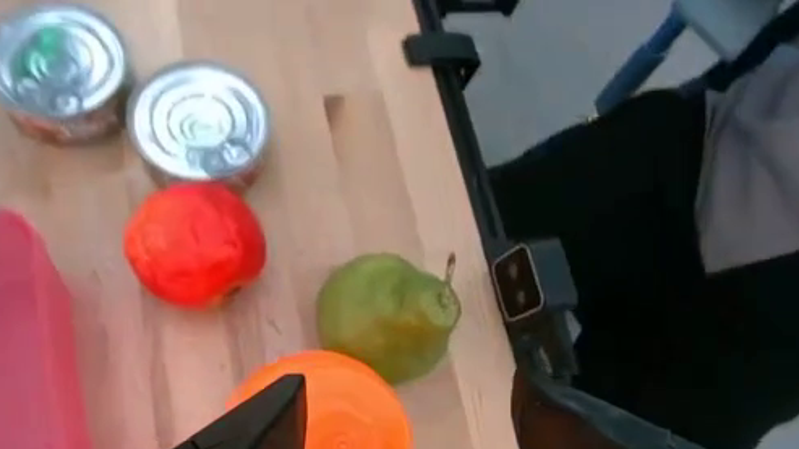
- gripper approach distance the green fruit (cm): 14.9
